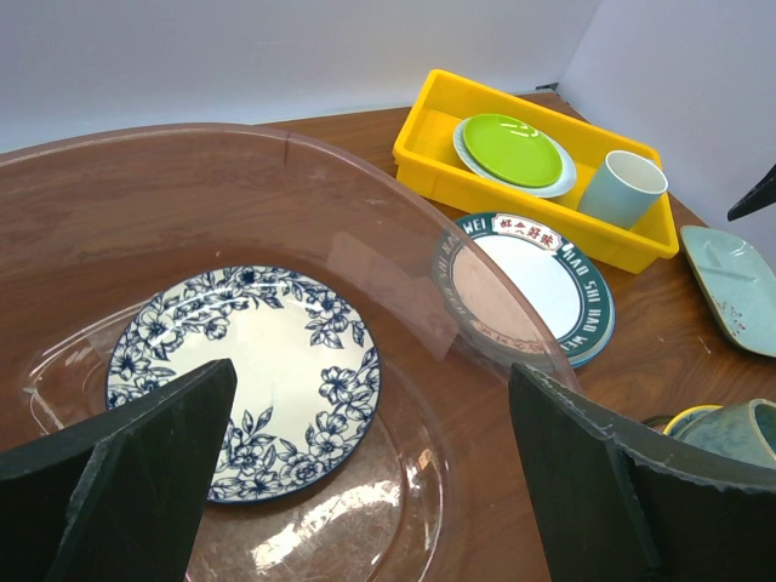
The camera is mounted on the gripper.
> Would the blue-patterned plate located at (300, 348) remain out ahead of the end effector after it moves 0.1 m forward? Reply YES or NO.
YES
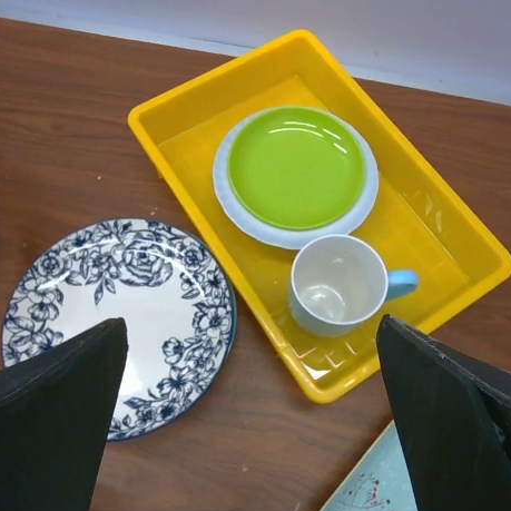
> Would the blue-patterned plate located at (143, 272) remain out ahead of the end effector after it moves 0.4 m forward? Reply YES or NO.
NO
